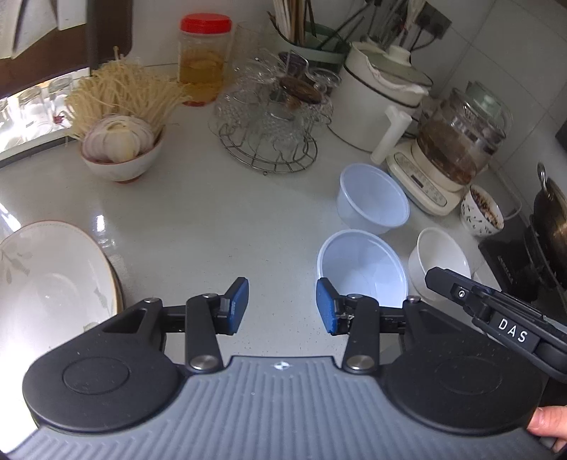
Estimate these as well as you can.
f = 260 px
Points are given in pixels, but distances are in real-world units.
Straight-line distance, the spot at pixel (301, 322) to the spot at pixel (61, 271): eleven inches.
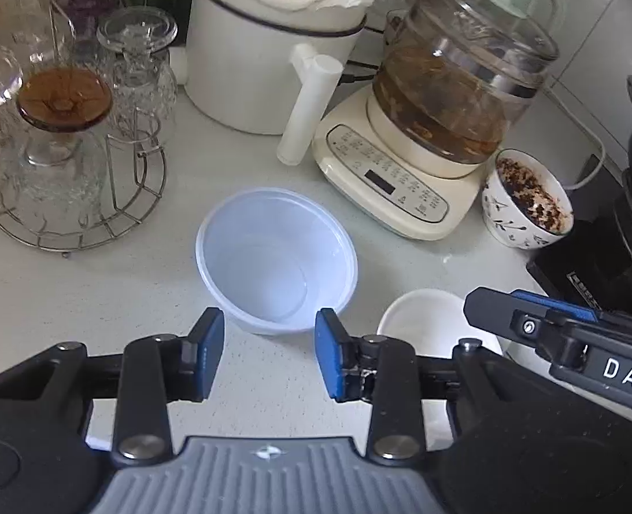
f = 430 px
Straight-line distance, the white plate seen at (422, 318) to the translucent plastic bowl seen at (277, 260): five inches.
